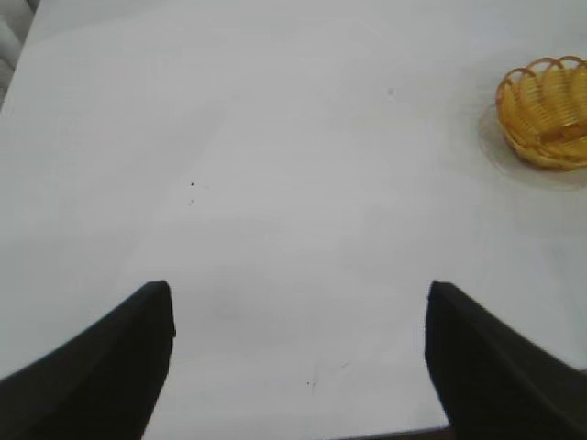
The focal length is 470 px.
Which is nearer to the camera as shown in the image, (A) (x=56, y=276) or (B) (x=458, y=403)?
(B) (x=458, y=403)

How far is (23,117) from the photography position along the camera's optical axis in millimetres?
475

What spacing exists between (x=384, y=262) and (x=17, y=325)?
11.09 inches

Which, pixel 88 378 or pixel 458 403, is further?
pixel 458 403

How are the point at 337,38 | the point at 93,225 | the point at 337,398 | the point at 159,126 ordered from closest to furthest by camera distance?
1. the point at 337,398
2. the point at 93,225
3. the point at 159,126
4. the point at 337,38

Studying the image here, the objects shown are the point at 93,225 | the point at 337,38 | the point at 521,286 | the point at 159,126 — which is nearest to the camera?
the point at 521,286

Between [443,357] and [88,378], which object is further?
[443,357]

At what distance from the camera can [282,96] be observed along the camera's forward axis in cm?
49.0

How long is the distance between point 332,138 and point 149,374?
0.370m

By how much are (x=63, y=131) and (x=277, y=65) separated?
227 mm

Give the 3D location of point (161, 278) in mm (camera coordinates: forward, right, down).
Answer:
(375, -108, 55)

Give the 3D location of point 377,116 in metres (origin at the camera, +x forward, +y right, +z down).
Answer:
(0.473, 0.078, -0.091)

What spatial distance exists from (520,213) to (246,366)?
26.0cm

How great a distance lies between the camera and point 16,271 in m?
0.379

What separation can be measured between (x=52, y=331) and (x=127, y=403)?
299 millimetres

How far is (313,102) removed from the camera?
484 millimetres

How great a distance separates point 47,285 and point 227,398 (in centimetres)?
17.0

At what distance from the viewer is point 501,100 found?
425 millimetres

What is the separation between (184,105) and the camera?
483mm

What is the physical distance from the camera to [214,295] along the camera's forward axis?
14.42 inches

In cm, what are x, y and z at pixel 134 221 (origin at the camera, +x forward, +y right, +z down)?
(40.5, -14.1, 1.1)

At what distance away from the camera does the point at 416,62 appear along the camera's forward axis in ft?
1.697

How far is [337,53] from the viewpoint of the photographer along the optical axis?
1.729 ft
